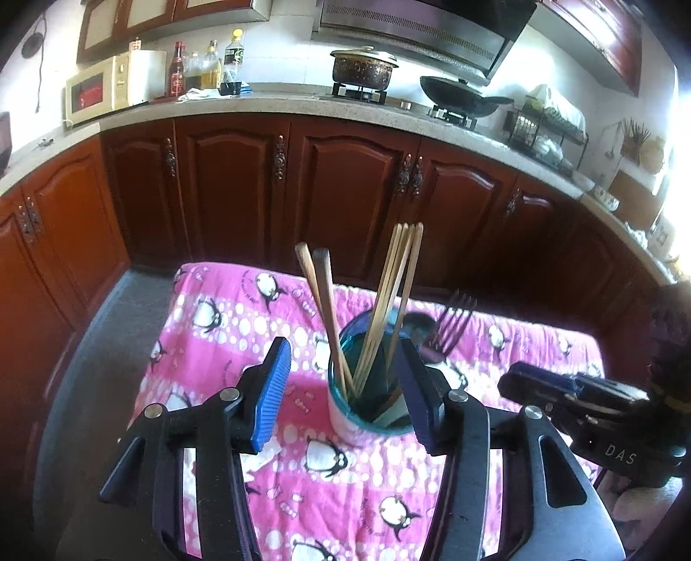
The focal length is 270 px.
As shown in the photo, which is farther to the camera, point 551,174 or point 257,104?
point 551,174

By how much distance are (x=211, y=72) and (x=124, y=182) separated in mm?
557

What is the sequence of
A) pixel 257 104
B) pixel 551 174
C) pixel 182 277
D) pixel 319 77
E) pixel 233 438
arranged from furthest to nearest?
pixel 319 77 > pixel 551 174 > pixel 257 104 > pixel 182 277 > pixel 233 438

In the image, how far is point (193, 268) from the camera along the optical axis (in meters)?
0.405

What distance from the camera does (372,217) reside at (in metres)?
0.904

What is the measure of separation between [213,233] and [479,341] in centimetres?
95.1

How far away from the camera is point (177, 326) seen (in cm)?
34.6

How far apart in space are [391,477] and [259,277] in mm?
336

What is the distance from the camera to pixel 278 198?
850mm

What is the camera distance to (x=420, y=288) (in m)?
1.133

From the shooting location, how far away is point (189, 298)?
37.0 cm

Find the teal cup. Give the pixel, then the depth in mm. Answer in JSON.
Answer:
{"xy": [345, 414], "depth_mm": 208}

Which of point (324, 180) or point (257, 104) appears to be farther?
point (324, 180)

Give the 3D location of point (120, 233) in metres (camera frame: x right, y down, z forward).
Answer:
(-1.005, -0.223, 0.883)

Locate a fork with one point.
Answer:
(451, 324)

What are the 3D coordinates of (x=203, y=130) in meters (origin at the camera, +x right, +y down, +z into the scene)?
(-0.439, -0.485, 0.663)

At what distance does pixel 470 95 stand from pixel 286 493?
1143mm

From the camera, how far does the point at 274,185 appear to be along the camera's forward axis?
818mm

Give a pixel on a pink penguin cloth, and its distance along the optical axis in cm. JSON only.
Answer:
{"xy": [224, 327], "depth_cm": 34.6}

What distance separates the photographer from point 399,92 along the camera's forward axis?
1029 mm
